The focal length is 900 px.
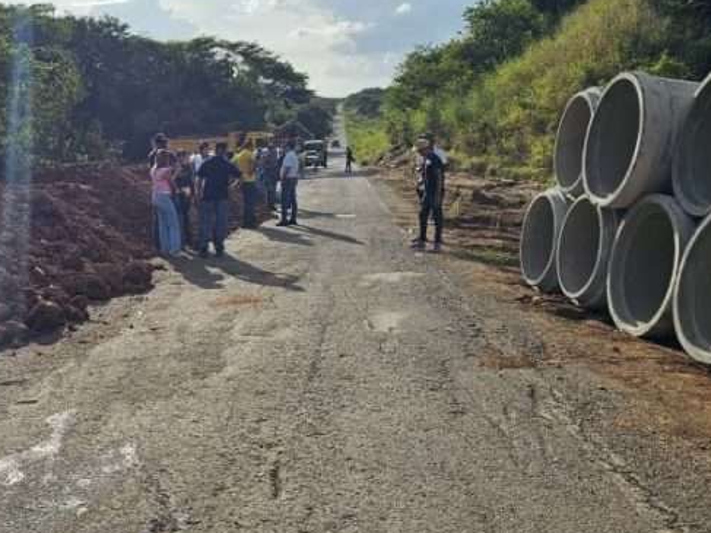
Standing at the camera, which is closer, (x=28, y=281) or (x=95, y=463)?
(x=95, y=463)

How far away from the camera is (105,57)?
4431 centimetres

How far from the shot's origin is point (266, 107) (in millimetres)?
59284

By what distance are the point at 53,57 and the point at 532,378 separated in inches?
1015

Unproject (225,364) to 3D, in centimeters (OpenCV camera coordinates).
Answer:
(-94, 71, 656)

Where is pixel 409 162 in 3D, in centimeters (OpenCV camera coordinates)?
(239, -459, 3951)

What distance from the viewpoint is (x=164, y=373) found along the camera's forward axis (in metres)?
6.38

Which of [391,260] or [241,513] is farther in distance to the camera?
[391,260]

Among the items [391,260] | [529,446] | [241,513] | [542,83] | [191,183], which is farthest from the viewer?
[542,83]

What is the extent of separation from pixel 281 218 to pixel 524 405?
39.0 feet

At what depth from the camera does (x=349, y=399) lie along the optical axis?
18.5 feet

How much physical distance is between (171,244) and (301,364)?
648cm

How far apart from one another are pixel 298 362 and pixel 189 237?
761cm

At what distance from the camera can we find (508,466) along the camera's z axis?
14.8 ft

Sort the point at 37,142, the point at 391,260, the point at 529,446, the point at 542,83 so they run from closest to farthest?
the point at 529,446 < the point at 391,260 < the point at 37,142 < the point at 542,83

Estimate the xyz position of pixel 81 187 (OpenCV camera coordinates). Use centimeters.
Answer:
(-438, -126, 1452)

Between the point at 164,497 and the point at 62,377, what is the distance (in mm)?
2447

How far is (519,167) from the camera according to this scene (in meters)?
24.4

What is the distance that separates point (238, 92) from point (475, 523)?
51753 mm

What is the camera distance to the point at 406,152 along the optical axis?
145 feet

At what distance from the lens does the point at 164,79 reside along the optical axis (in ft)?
156

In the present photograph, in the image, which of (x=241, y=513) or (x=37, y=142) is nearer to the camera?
(x=241, y=513)

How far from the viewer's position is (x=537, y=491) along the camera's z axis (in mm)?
4184
